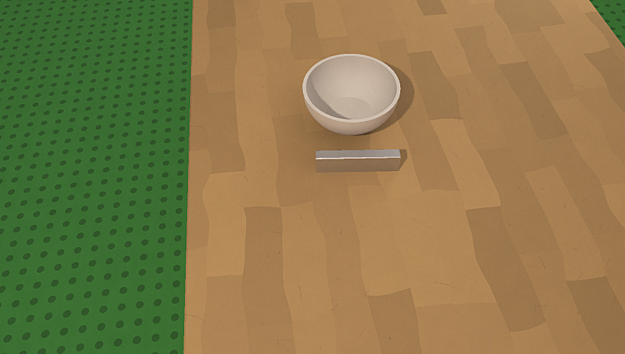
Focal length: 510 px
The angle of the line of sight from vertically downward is 36°.
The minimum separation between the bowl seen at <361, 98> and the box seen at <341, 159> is 0.7 inches.
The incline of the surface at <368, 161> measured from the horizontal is 89°.
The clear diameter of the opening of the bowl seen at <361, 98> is 3.6 inches.
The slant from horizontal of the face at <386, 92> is 64°.
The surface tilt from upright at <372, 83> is 31°.
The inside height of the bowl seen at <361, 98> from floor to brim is 1.6 inches.
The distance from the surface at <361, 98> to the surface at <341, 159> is 3.9 inches.
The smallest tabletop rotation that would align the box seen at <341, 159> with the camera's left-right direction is 0°.
